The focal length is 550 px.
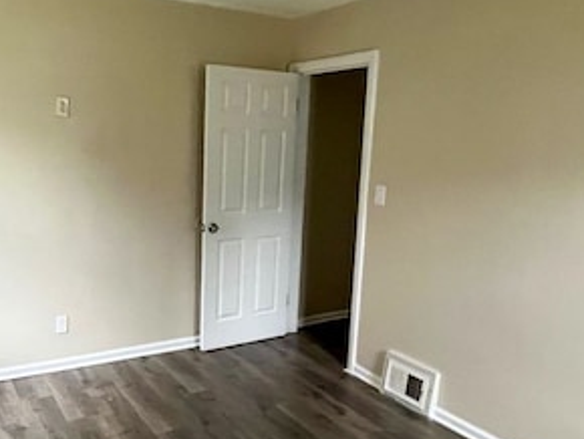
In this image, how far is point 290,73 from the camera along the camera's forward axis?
406cm

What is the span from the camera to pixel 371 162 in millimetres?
3497

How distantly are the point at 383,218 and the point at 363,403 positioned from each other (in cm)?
112

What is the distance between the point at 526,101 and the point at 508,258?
739 mm

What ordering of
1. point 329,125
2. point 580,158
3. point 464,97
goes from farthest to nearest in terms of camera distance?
point 329,125 → point 464,97 → point 580,158

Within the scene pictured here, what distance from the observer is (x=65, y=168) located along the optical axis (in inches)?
127

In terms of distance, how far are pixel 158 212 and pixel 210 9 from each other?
1.42m

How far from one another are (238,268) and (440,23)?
2.05 meters

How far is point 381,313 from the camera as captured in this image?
3.49 m

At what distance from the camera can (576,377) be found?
2561 mm

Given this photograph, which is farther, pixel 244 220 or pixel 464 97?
pixel 244 220

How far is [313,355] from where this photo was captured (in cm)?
402

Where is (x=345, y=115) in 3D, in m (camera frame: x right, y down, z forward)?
(0.40, -0.84, 4.62)

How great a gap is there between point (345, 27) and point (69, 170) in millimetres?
1992

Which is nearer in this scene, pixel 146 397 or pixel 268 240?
pixel 146 397

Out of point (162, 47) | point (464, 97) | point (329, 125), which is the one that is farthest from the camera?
point (329, 125)

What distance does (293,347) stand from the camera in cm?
414

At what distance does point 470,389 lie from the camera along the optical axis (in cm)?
299

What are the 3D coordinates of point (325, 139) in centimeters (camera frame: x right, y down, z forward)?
(24, -63, 453)

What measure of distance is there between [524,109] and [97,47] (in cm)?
238

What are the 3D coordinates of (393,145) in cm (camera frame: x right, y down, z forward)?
(57, -43, 337)

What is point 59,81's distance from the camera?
315 cm

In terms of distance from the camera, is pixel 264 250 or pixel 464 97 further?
pixel 264 250
